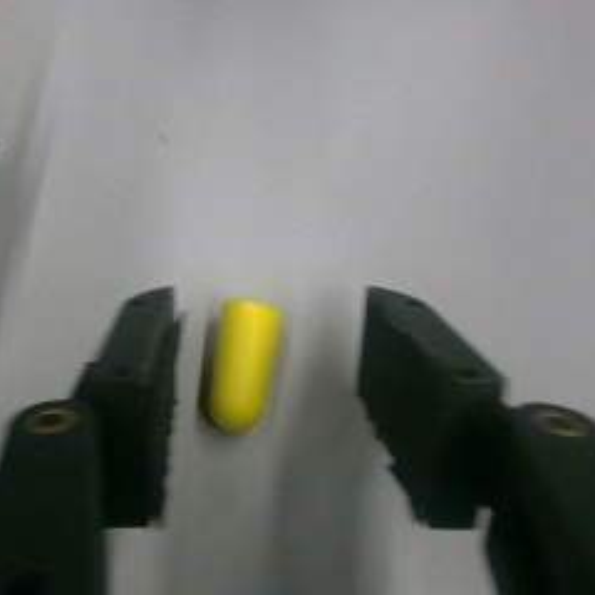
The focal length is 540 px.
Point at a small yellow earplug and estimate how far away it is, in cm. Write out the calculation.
Location: (251, 318)
Edge pixels: (229, 430), (254, 301)
Span in the image = √((254 − 229)² + (430 − 301)²) = 131 px
Physical span ≈ 2.5 cm
Distance from the camera = focal length × physical span / span in the image = 540 × 2.5 / 131 = 10.3 cm
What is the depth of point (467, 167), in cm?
13.0
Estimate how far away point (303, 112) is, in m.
0.135
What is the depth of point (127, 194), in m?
0.126
